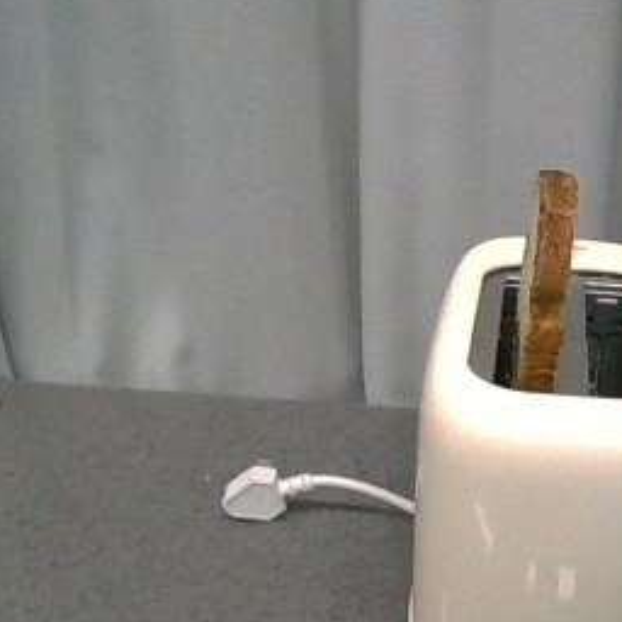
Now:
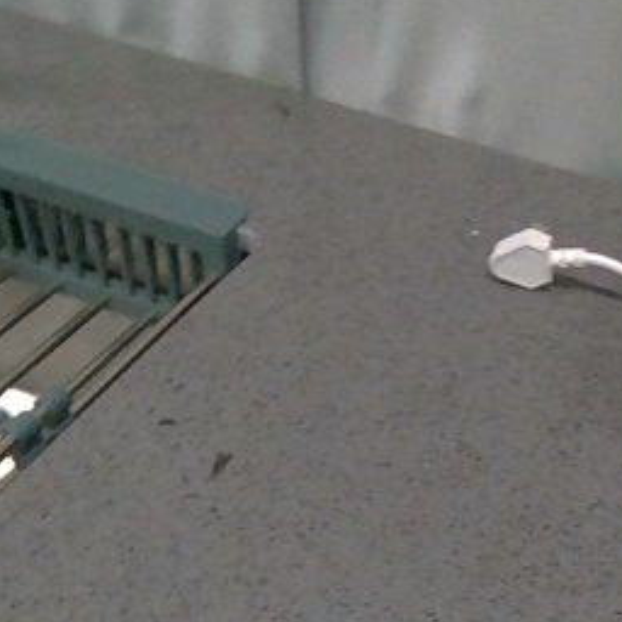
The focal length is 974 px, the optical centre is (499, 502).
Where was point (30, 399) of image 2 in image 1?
out of view
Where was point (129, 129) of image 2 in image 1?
out of view
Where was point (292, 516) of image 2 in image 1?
out of view
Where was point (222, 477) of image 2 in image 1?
out of view
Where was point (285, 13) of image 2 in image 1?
out of view
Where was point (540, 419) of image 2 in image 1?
out of view
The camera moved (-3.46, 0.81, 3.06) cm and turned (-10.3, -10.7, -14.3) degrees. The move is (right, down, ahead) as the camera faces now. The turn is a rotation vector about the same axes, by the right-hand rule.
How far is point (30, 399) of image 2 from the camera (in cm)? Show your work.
Same point in image 1: out of view, so can't triangulate
Depth by eye ≈ 55.0 cm
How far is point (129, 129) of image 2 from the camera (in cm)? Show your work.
Same point in image 1: out of view, so can't triangulate
Depth by eye ≈ 66.9 cm
